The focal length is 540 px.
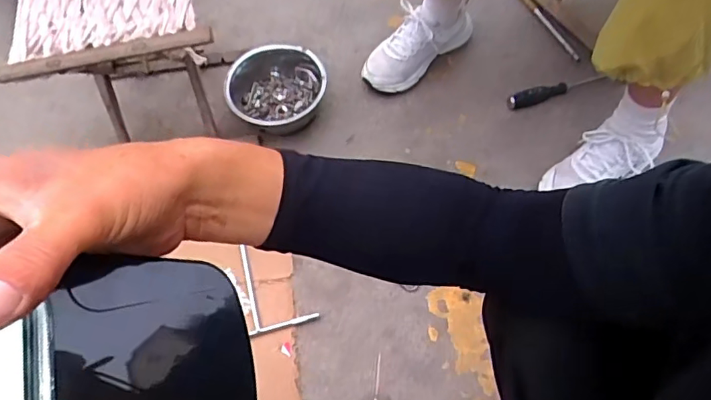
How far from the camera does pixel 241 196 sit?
30.1 centimetres

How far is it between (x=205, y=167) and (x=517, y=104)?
828mm

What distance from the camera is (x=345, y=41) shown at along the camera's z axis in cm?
110.0

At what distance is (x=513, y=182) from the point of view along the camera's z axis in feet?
3.063

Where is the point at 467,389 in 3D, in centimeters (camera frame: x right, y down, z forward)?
(16.1, 27.2, 76.9)

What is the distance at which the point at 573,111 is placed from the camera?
0.988 meters

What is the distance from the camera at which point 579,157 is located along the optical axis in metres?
0.868

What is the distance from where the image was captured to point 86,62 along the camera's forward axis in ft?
2.462

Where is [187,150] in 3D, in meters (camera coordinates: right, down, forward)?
(-0.088, -0.026, 0.280)

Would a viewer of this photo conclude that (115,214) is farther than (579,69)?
No

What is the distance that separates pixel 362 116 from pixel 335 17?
25.1 cm

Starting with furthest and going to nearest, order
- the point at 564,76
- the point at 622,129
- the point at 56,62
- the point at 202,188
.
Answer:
the point at 564,76, the point at 622,129, the point at 56,62, the point at 202,188

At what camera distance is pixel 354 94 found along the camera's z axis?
103.4cm

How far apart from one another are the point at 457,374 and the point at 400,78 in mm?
536

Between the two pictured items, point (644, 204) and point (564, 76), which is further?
point (564, 76)

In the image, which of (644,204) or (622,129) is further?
(622,129)

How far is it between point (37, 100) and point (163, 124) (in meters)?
0.312

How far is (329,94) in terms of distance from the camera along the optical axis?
103.1 cm

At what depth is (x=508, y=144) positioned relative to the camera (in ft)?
3.169

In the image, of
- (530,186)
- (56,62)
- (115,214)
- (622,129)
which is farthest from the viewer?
(530,186)

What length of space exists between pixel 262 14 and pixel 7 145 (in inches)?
21.96

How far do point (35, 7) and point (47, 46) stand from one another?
0.294ft

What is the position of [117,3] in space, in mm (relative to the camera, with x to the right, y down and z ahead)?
(-364, -301, 820)
